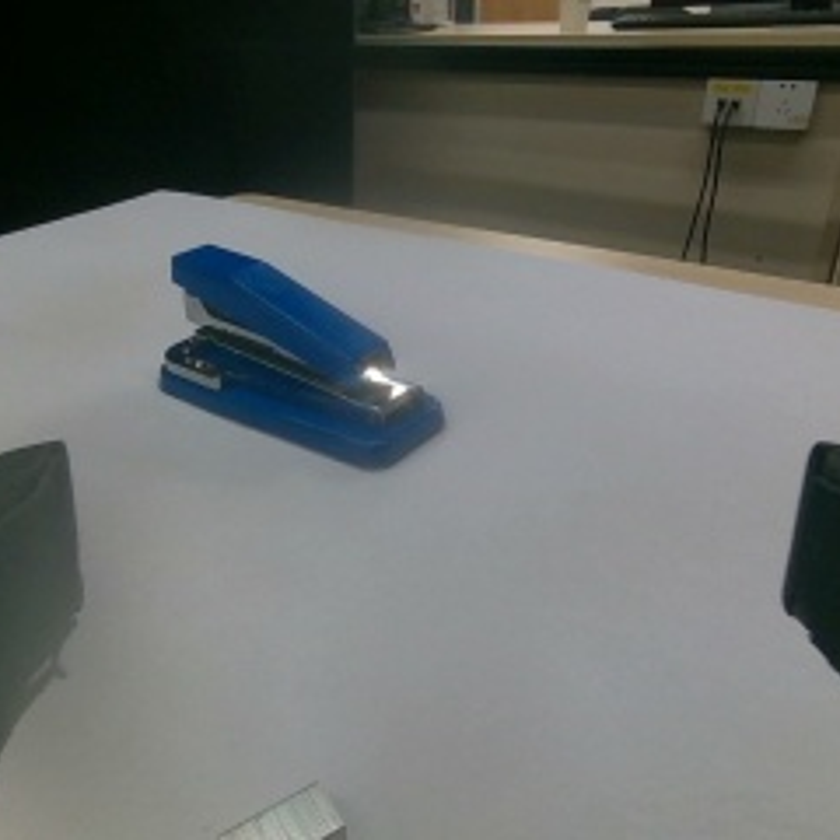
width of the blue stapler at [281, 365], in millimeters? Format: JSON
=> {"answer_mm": 57}
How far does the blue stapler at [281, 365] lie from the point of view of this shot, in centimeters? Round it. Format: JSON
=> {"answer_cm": 32}
